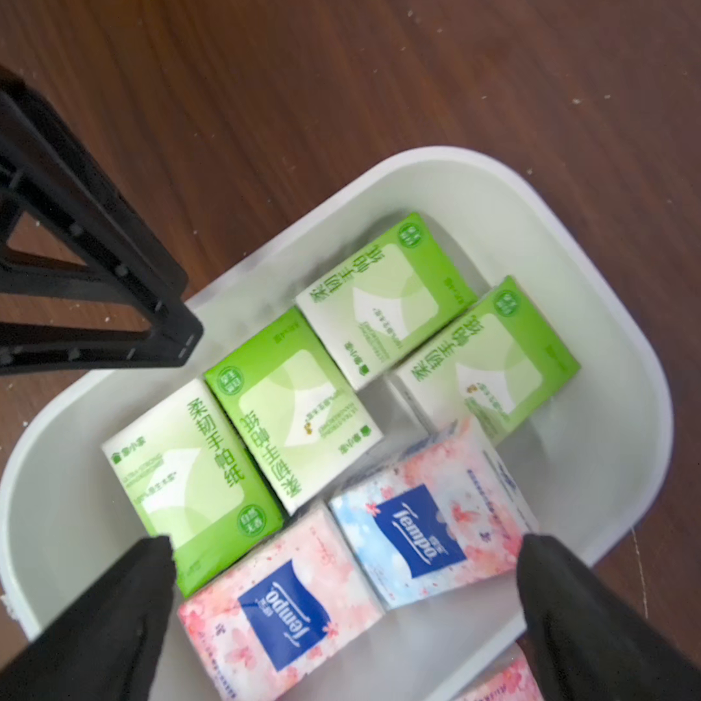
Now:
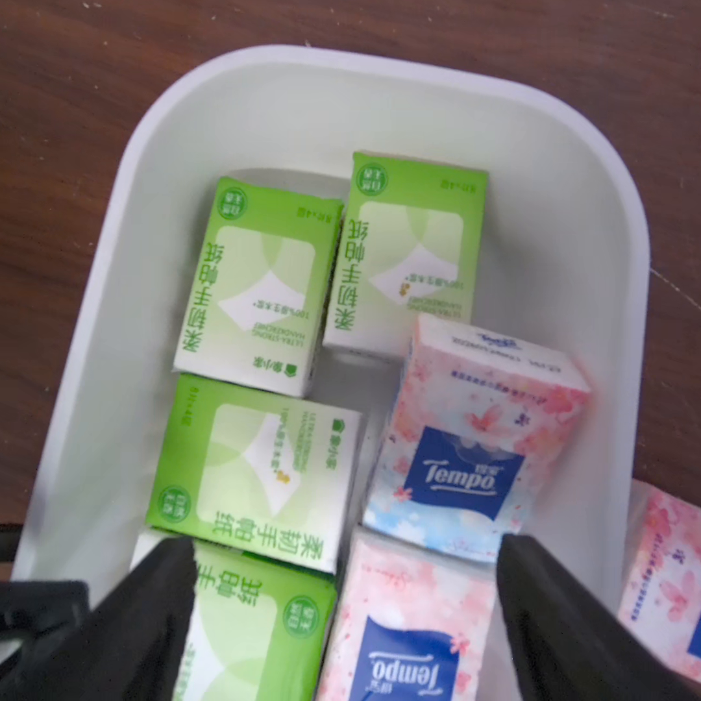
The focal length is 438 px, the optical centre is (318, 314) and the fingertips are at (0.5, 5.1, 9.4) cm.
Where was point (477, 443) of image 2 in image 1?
[445, 523]
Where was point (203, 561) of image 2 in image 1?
[220, 431]
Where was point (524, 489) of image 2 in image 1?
[449, 577]
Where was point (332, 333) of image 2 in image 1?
[406, 372]
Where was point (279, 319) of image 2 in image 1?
[382, 332]
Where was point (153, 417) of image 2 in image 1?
[256, 318]
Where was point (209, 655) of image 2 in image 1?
[180, 491]
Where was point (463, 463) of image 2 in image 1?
[425, 527]
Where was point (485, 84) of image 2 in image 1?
[621, 313]
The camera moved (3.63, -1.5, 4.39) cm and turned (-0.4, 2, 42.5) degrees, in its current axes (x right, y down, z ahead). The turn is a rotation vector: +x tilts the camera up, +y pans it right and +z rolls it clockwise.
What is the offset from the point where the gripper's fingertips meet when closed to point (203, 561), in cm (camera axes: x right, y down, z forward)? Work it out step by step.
Same point in image 1: (220, 431)
Lens distortion: small
With the camera's turn undone = (220, 431) rotated by (0.4, -2, -42.5) degrees = (310, 469)
Shift in x = 310 − 203 = 107 px
Pixels from centre = 310 − 318 = -8 px
Depth = (focal length × move right − pixels from centre × move ahead) ÷ shift = (438 × 3.63 − (-8) × 4.39) ÷ 107 = (1589.94 − (-35.12)) ÷ 107 = 1625.06 ÷ 107 = 15.2 cm
Right of the camera ≈ -4.0 cm
Down from the camera ≈ 8.0 cm
From the fingertips = (right, down, depth) − fingertips = (-4.0, 8.0, 15.2) − (0.5, 5.1, 9.4) = (-4.5, 2.9, 5.8) cm
Is that point where the fingertips would close? no
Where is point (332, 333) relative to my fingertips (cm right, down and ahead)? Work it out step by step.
Same point in image 1: (406, 372)
Lens distortion: small
With the camera's turn undone = (406, 372) rotated by (0.4, -2, -42.5) degrees = (406, 300)
Shift in x = 406 − 332 = 74 px
Pixels from centre = 406 − 318 = 88 px
Depth = (focal length × move right − pixels from centre × move ahead) ÷ shift = (438 × 3.63 − 88 × 4.39) ÷ 74 = (1589.94 − 386.32) ÷ 74 = 1203.62 ÷ 74 = 16.3 cm
Right of the camera = (x − centre x) × depth ÷ focal length = (332 − 318) × 16.3 ÷ 438 = 0.5 cm
Down from the camera = (y − centre y) × depth ÷ focal length = (333 − 314) × 16.3 ÷ 438 = 0.7 cm
From the fingertips = (right, down, depth) − fingertips = (0.5, 0.7, 16.3) − (0.5, 5.1, 9.4) = (0.0, -4.4, 6.9) cm
Is that point where the fingertips would close? no
